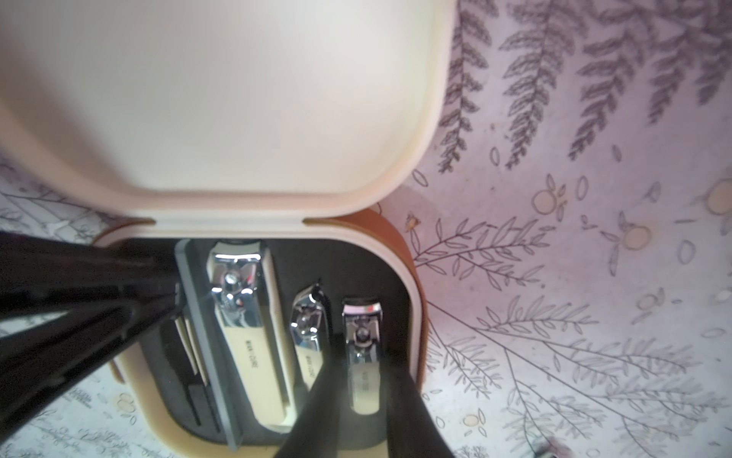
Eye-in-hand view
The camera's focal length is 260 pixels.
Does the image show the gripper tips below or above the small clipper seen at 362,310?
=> below
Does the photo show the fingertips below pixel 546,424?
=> no
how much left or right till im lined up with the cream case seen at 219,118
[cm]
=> left by 4 centimetres
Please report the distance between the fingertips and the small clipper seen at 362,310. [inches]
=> about 1 inch
